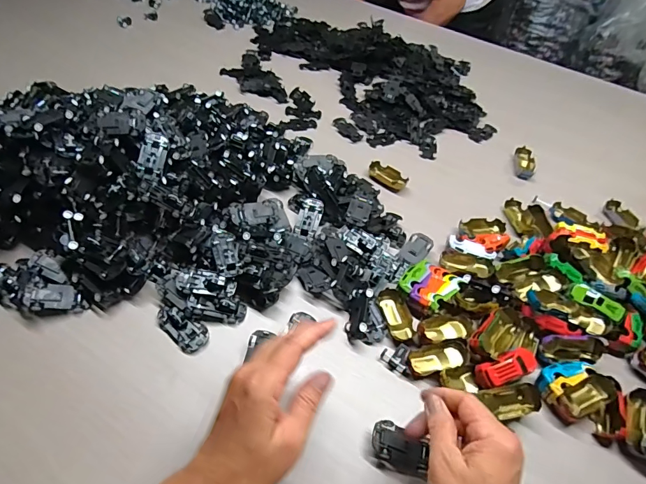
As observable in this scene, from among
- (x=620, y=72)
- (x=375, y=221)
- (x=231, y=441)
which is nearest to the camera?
(x=231, y=441)

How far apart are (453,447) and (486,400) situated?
5.24 inches

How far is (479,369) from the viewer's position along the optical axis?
0.44 metres

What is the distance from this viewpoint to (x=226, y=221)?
1.730 feet

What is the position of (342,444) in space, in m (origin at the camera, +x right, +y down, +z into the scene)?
(0.018, 0.192, 0.389)

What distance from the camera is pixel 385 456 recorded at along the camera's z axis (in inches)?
14.76

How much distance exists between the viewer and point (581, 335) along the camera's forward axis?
1.552 ft

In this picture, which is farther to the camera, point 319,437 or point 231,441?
point 319,437

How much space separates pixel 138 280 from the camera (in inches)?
17.89

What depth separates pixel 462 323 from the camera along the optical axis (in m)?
0.48

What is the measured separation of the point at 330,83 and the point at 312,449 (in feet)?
2.18

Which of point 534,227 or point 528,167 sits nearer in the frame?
point 534,227

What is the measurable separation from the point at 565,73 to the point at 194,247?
89.1cm

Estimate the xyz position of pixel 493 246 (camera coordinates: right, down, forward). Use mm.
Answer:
(222, 5, 545)

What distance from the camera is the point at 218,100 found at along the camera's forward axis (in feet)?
2.29

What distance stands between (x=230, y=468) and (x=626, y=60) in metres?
2.29

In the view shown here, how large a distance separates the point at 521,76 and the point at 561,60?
1.35 meters

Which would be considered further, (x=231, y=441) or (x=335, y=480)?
(x=335, y=480)

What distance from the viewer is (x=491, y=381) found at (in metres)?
0.42

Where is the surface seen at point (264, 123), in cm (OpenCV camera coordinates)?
(-9.6, -19.3, 65.5)

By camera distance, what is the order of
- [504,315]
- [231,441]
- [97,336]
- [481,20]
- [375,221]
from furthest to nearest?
[481,20] → [375,221] → [504,315] → [97,336] → [231,441]

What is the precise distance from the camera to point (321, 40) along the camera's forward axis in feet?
3.00

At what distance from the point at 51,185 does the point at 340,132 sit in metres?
0.45
